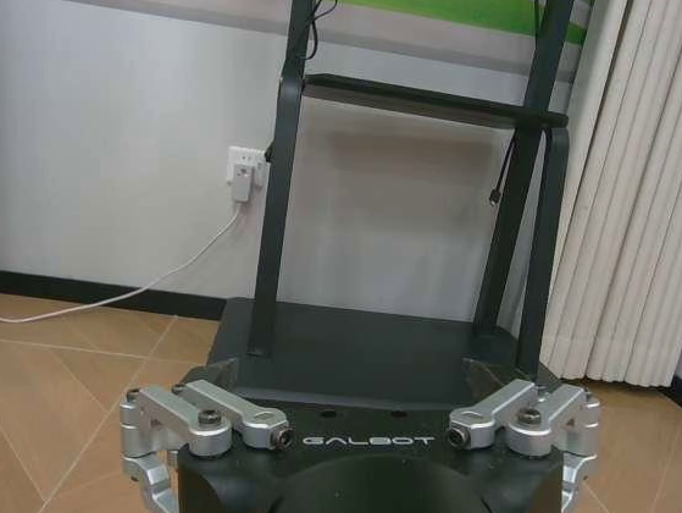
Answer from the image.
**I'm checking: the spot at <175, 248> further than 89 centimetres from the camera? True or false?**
true

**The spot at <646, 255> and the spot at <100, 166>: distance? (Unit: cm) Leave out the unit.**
127.0

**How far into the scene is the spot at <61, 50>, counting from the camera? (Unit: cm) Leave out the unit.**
103.6

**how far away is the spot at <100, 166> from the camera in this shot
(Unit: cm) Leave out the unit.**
110.3

